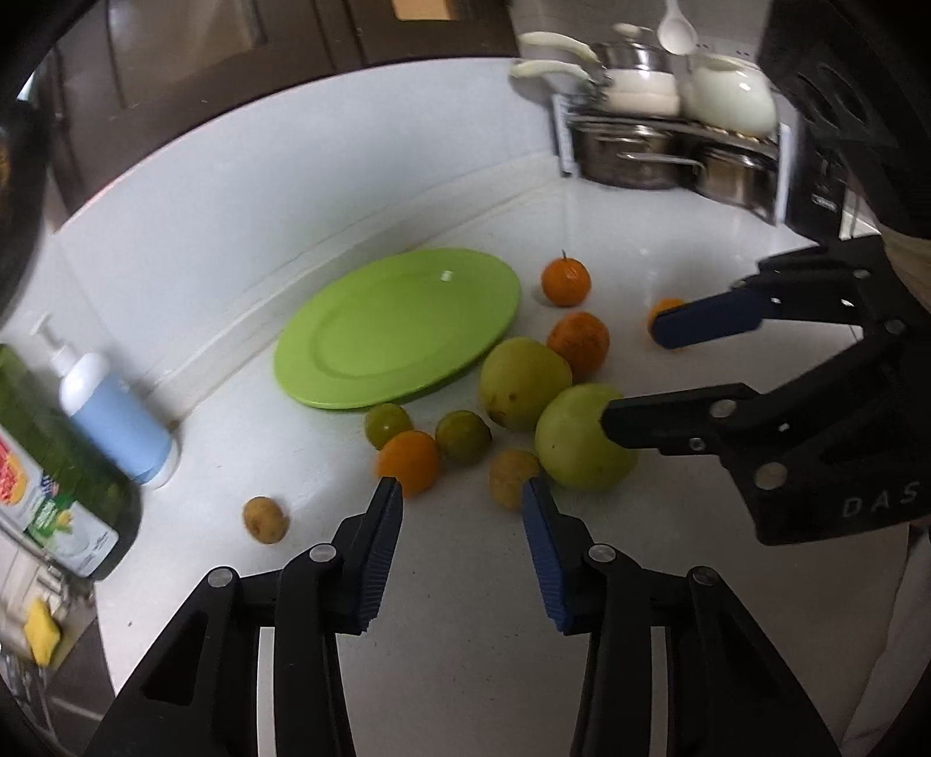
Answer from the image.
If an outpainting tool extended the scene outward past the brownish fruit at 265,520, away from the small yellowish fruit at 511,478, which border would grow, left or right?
Left
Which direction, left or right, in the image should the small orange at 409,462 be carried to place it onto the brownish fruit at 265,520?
Left
